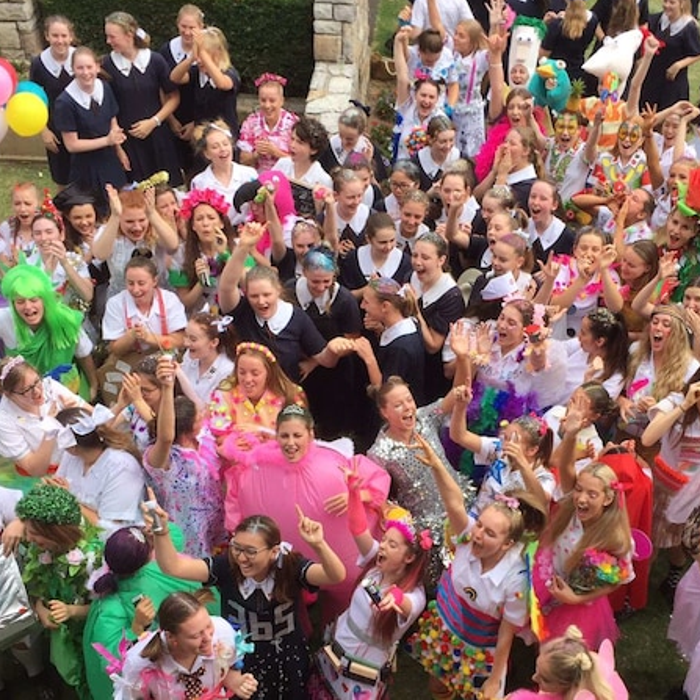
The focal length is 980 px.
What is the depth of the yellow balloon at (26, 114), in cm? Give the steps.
Edge pixels: (26, 91), (26, 137)
Actual span: about 32.3 cm
Span in pixels = 137 - 91 = 46 px
Distance from the camera = focal length * actual span / span in pixels = 980 * 32.3 / 46 = 688.1 cm
